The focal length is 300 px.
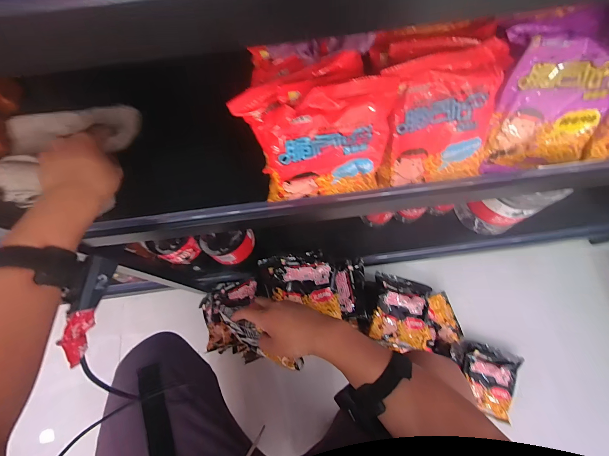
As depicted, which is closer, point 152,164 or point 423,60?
point 423,60

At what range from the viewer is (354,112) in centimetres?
27.5

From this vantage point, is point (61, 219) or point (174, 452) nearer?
point (61, 219)

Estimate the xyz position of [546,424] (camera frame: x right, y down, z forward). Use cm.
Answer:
(82.3, 66.7, 100.9)

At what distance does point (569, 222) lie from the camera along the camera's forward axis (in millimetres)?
909

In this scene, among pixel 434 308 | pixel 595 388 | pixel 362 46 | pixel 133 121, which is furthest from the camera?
pixel 595 388

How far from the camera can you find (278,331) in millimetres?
400

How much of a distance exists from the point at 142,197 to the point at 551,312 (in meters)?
1.25

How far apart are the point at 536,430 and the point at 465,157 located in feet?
3.91

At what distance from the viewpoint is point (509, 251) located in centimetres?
99.8

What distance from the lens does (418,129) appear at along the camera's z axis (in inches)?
12.65

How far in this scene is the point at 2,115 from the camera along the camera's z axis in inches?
17.22

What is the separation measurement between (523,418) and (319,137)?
1307mm

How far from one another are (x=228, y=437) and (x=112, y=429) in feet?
0.58

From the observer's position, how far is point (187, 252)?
0.63 metres

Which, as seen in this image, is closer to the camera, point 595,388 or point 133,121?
point 133,121

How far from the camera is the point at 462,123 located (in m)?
0.32

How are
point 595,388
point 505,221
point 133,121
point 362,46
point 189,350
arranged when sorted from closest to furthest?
point 362,46
point 133,121
point 189,350
point 505,221
point 595,388

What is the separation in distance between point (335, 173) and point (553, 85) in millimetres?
262

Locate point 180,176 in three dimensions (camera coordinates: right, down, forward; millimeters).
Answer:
(-202, -85, 485)

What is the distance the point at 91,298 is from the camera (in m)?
0.31

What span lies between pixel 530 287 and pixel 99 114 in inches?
49.34

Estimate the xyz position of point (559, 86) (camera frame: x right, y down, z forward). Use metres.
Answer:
(0.284, -0.157, 0.330)
